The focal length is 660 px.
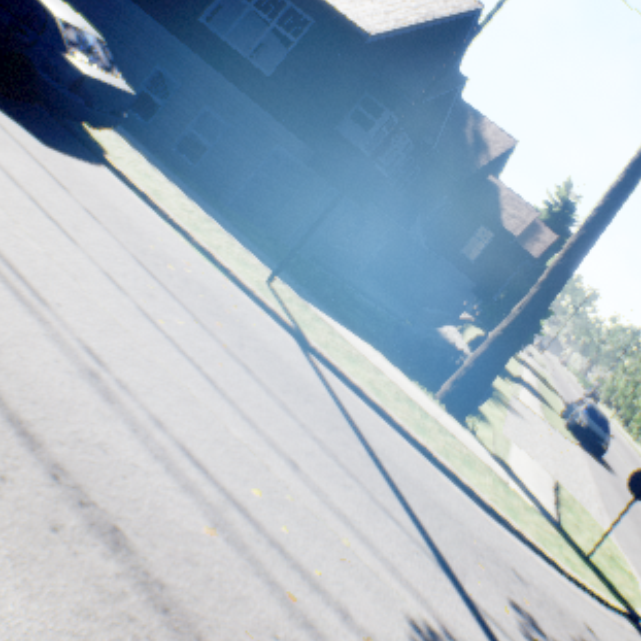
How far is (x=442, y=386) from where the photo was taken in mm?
14864

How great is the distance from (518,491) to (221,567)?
854 centimetres

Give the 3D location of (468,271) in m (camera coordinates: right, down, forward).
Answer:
(8.41, -2.83, 36.18)

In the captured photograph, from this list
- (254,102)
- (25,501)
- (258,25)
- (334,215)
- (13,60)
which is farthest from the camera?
(258,25)

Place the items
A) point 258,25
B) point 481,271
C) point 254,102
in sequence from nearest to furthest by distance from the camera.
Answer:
1. point 254,102
2. point 258,25
3. point 481,271

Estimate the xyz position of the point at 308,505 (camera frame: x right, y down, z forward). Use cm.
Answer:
(-5, 163, 644)

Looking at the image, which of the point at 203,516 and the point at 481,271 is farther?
the point at 481,271

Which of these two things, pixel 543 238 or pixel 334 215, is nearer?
pixel 334 215

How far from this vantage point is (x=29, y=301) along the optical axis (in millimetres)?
6201

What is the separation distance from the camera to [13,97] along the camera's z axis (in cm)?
1150

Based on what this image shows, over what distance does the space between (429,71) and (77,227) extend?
15.9 metres

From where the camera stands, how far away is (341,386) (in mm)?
10548

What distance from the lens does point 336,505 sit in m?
6.84

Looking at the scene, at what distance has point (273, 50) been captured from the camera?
3320 centimetres

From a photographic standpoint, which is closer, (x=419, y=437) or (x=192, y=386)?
(x=192, y=386)

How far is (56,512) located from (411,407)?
8.28 m

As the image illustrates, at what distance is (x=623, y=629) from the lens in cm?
968

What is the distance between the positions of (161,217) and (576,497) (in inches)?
458

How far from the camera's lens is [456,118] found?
3482cm

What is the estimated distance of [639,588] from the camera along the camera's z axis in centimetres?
1221

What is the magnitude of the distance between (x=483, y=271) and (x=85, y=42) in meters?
27.5

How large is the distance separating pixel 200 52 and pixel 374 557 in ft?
54.1

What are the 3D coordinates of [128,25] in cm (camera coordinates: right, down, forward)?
(-555, -878, 1976)
